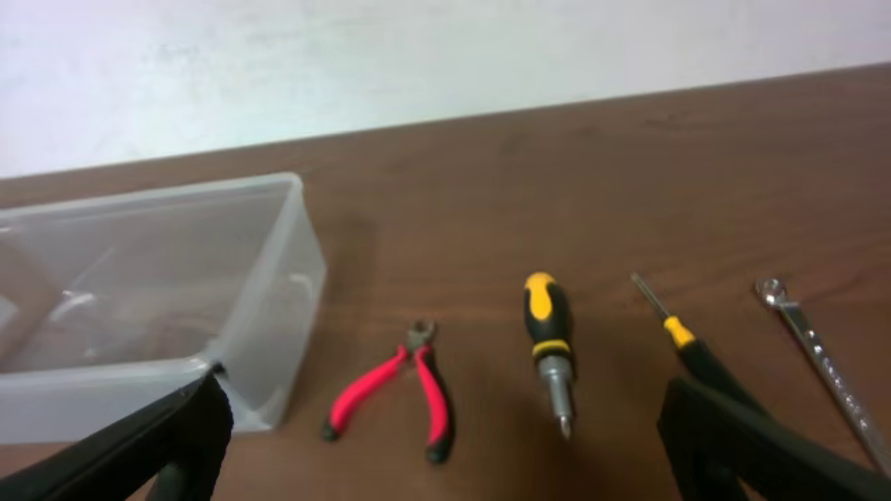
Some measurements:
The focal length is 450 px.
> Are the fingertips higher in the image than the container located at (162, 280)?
no
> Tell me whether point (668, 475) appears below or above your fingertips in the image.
below
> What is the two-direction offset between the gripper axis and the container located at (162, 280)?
left: 27.7cm; down: 14.1cm
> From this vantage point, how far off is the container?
44.1cm
